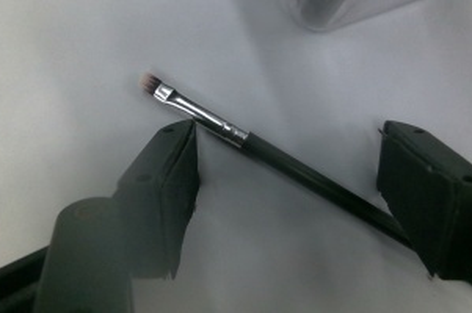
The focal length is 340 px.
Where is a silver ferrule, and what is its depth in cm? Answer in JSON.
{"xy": [167, 96], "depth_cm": 10.6}
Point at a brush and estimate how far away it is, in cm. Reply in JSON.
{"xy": [245, 141], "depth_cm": 10.4}
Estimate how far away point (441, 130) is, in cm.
10.6
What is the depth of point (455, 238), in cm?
6.7
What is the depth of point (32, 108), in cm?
10.6
